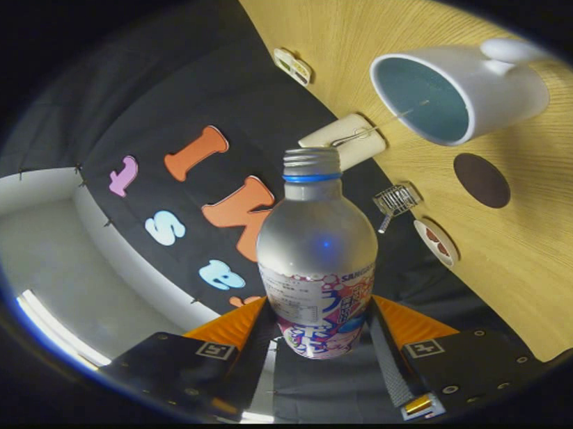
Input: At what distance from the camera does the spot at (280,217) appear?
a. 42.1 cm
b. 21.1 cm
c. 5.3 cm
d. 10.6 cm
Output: d.
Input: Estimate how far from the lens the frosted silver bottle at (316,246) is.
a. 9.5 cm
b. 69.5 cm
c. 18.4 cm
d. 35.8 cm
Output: a.
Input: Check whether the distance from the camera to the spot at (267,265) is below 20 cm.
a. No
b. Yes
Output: b.
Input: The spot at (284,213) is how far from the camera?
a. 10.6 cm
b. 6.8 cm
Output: a.
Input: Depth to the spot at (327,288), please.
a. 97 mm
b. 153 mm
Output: a.
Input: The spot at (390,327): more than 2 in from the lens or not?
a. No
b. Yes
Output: b.
